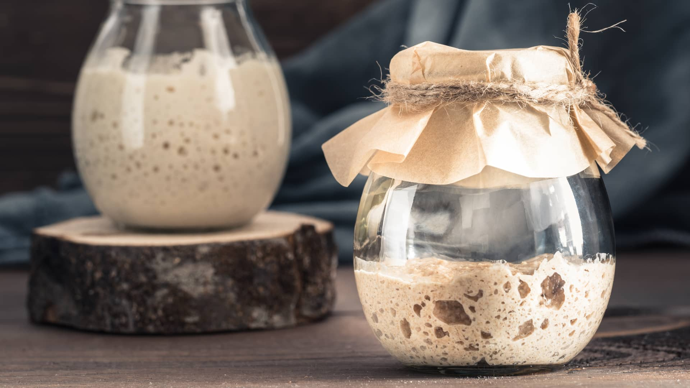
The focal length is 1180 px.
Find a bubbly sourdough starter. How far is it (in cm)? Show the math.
Pixel: (485, 308)
Opposite edges: (365, 310), (605, 306)
Apparent size = √((605 - 365)² + (310 - 306)²) = 240 px
True size ≈ 9.2 cm
Distance = focal length · true size / apparent size = 1180 · 9.2 / 240 = 45.2 cm
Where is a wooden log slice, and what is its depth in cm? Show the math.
Pixel: (183, 275)
Opposite edges: (30, 280), (334, 271)
Apparent size = √((334 - 30)² + (280 - 271)²) = 304 px
True size ≈ 15.2 cm
Distance = focal length · true size / apparent size = 1180 · 15.2 / 304 = 59.0 cm
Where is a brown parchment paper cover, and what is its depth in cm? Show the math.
Pixel: (479, 124)
Opposite edges: (322, 146), (639, 138)
Apparent size = √((639 - 322)² + (146 - 138)²) = 317 px
True size ≈ 12.2 cm
Distance = focal length · true size / apparent size = 1180 · 12.2 / 317 = 45.4 cm
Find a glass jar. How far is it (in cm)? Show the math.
Pixel: (485, 271)
Opposite edges: (357, 275), (613, 268)
Apparent size = √((613 - 357)² + (275 - 268)²) = 256 px
True size ≈ 9.9 cm
Distance = focal length · true size / apparent size = 1180 · 9.9 / 256 = 45.6 cm
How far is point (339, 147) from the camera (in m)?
0.49
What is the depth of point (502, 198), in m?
0.45
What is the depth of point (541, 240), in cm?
45.2
